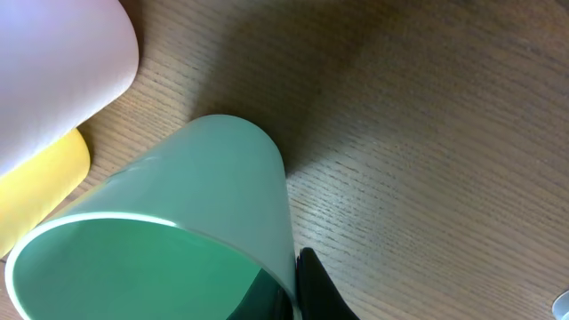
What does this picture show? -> It shows a close-up of a pale green cup next to whitish-lavender and yellow objects, with a brown wood-grain surface behind them.
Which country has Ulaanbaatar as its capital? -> Ulaanbaatar is the capital of Mongolia.
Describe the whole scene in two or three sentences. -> A pale green cup lies in the foreground with its open rim facing the lower left, above a brown wood-grain surface. Beside it are a pale, whitish-lavender rounded object and a yellow one. Dark gripper tips show at the bottom edge, and a small part of a whitish object is visible at the lower right.
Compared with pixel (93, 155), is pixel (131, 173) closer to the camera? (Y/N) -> Y
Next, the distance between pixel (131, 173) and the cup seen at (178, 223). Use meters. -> 0.027 m
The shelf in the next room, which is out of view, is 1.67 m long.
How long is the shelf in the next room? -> The shelf is 1.67 m long.
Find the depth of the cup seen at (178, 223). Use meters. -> 0.064 m
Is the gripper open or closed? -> It can't be told for sure, because the cup hides part of the gripper.
